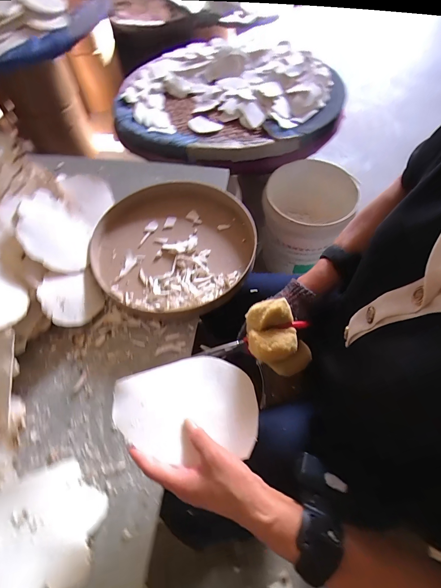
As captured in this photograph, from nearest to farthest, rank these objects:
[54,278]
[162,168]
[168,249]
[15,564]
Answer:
1. [15,564]
2. [54,278]
3. [168,249]
4. [162,168]

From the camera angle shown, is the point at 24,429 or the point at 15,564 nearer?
the point at 15,564

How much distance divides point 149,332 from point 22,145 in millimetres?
1364

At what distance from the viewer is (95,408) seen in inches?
17.59

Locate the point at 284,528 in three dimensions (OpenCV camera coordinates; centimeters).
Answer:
(5.7, 20.8, 26.2)

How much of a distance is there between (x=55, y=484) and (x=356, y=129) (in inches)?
71.93

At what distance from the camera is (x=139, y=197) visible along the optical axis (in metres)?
0.592

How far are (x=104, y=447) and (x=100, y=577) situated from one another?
141 millimetres

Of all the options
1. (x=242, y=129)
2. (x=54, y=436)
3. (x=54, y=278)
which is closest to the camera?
(x=54, y=436)

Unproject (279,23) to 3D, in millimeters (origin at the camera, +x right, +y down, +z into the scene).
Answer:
(268, -1231, 1344)

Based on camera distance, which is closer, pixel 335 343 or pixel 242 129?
pixel 335 343

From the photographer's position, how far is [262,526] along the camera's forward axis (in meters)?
0.269

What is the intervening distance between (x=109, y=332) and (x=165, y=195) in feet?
0.956

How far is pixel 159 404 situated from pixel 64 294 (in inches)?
10.06

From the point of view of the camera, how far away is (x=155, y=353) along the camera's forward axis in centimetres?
48.9

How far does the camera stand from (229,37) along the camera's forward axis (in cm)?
114.7

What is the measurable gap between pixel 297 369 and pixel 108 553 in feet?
1.099

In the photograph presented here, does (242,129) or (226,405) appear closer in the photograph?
(226,405)

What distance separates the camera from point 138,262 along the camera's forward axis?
56.3 centimetres

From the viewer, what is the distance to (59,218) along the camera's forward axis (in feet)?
1.783

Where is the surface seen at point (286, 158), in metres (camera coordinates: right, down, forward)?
(0.201, -0.415, 0.906)

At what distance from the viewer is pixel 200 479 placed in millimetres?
292

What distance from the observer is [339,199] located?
1073 mm
